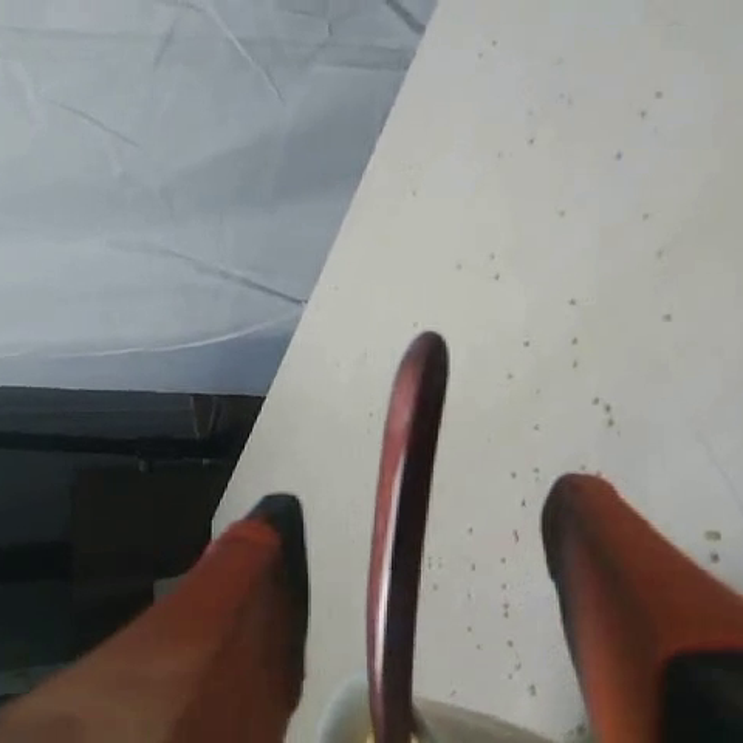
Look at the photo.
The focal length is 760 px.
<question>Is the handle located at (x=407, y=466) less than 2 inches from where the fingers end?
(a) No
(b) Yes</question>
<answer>(b)</answer>
